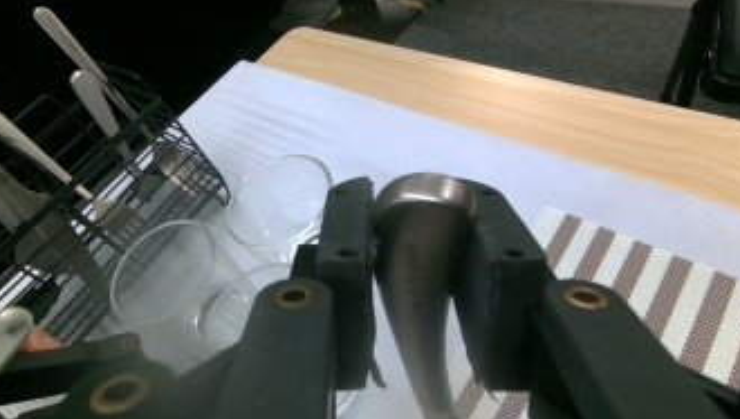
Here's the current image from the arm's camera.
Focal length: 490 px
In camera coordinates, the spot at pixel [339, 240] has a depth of 8 cm.
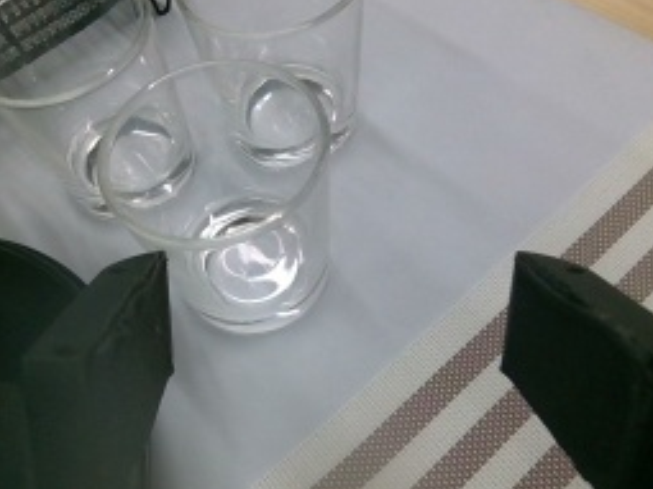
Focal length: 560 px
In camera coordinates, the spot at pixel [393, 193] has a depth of 26 cm.
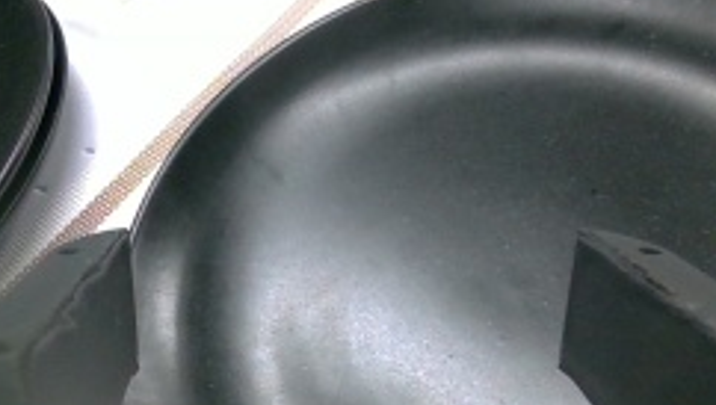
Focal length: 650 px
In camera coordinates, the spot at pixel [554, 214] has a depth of 18 cm.
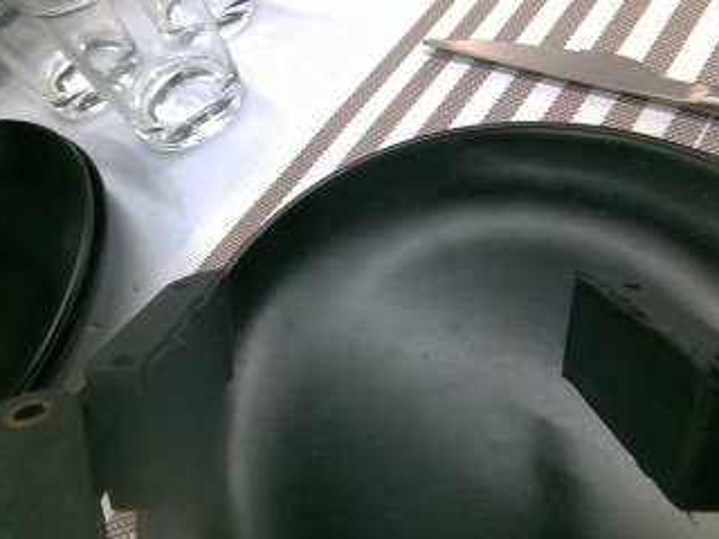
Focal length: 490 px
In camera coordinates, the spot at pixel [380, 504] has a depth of 14 cm.
